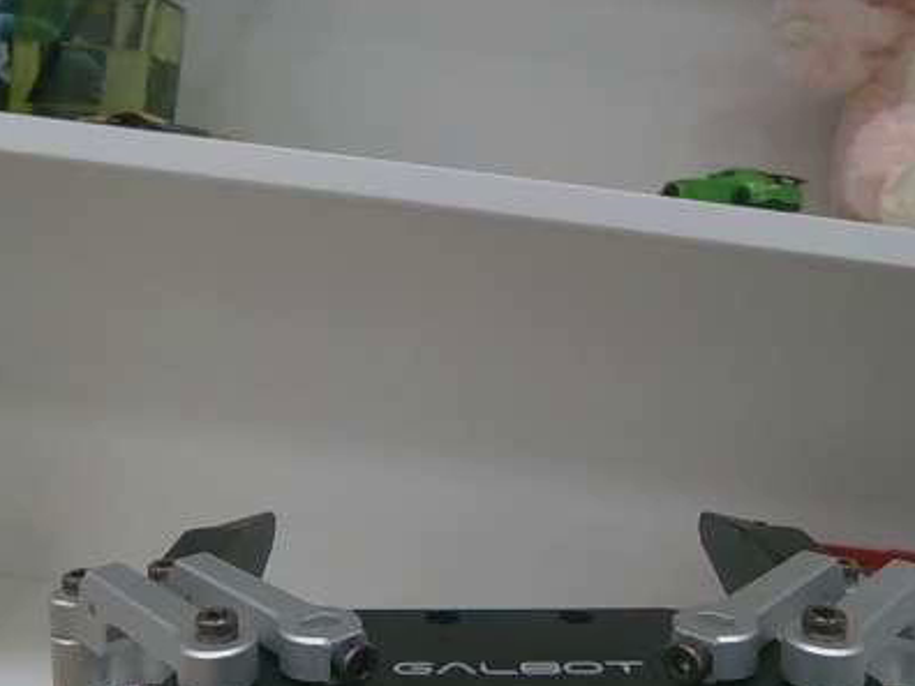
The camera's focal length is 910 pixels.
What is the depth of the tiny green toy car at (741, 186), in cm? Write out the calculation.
Real span ≈ 7.1 cm
Edges: (677, 179), (803, 194)
Apparent span = √((803 - 677)² + (194 - 179)²) = 127 px
Depth = focal length × real span / apparent span = 910 × 7.1 / 127 = 50.9 cm
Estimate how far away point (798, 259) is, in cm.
67.7
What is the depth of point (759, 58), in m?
0.662
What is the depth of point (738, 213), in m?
0.441
